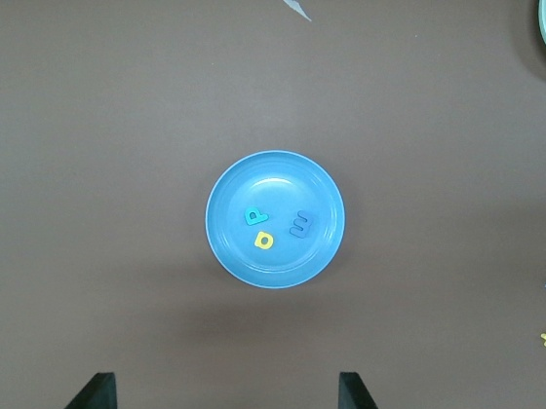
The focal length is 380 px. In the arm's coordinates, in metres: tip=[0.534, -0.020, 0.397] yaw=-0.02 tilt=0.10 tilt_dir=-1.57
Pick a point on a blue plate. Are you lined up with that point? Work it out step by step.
Blue plate: at (274, 206)
Where the gripper would land: (245, 230)
Gap right in the picture ≈ 0.043 m
Gap up in the picture ≈ 0.033 m
Picture right, in the arm's axes = (cos(yaw), sin(yaw)) = (cos(-0.02), sin(-0.02)) = (1.000, -0.020)
Picture up, in the arm's axes = (-sin(yaw), cos(yaw)) = (0.020, 1.000)
Move = gap right × picture right + gap up × picture up = 0.043 × (1.000, -0.020) + 0.033 × (0.020, 1.000) = (0.044, 0.032) m
New position = tip + move = (0.534, -0.020) + (0.044, 0.032) = (0.578, 0.012) m
Distance to move = √(0.044² + 0.032²) = 0.054 m
Lined up (within 0.02 m)? 0.054 ≥ 0.02, so no
